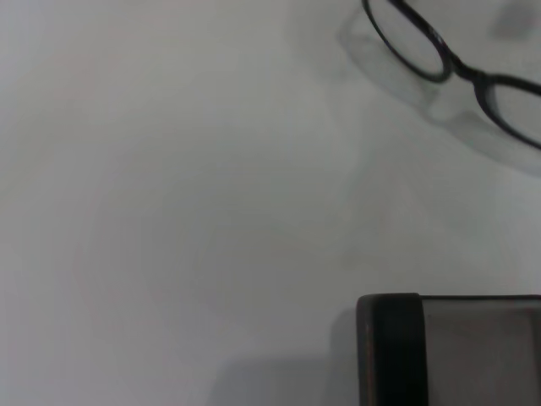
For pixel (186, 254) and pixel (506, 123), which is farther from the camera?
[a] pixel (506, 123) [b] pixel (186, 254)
[b]
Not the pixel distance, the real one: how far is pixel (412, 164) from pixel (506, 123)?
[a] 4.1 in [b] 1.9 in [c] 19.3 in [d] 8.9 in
[b]
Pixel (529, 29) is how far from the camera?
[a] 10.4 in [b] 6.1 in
[a]
